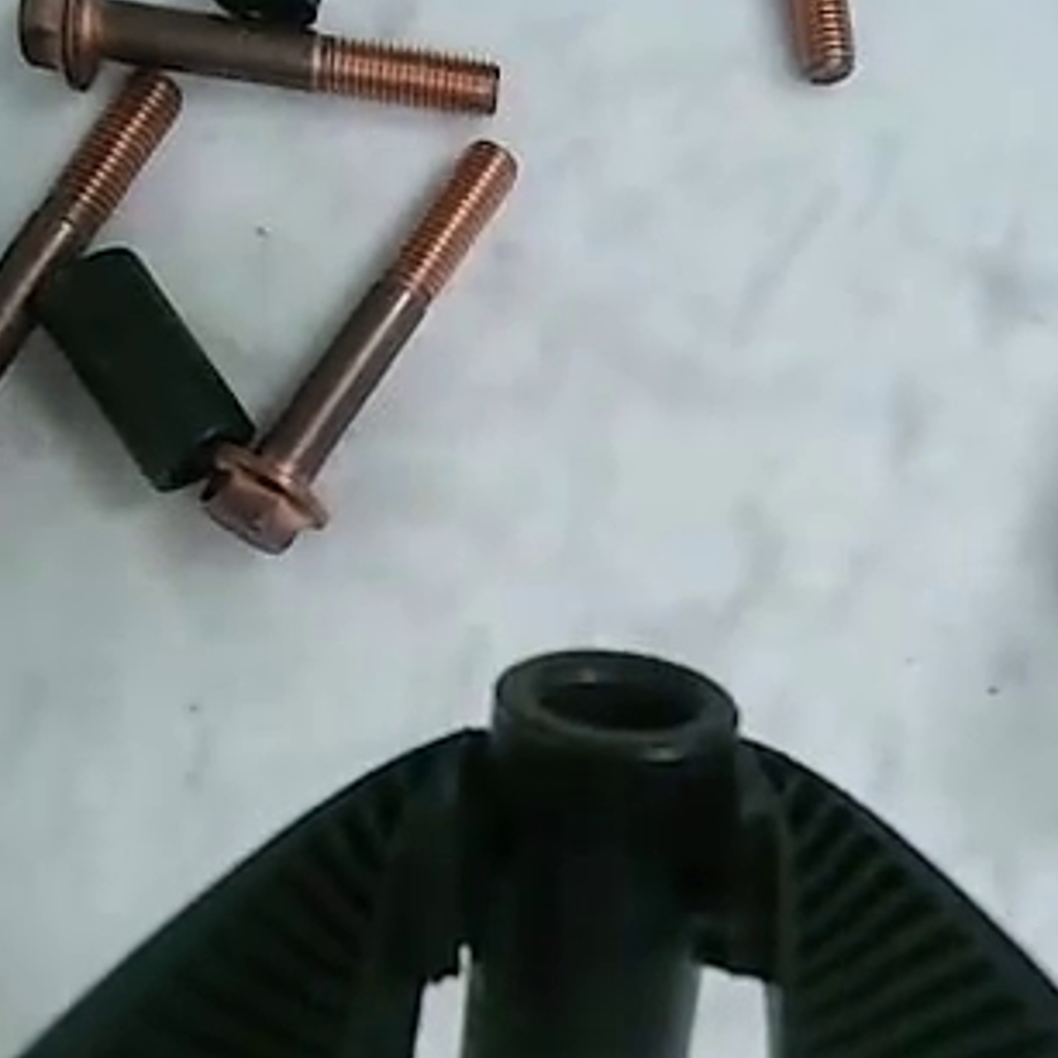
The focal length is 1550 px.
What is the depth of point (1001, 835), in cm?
23.8
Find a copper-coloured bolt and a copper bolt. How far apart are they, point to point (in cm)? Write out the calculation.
Copper-coloured bolt: pixel (77, 29), depth: about 23.8 cm
Copper bolt: pixel (260, 494), depth: about 22.7 cm
Difference in the image plane: about 7.7 cm
Depth difference = 23.8 - 22.7 = 1.1 cm
Total distance = sqrt(difference in the image plane^2 + depth difference^2) = sqrt(7.7^2 + 1.1^2) = 7.8 cm
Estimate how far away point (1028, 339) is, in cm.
25.4
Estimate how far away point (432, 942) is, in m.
0.116
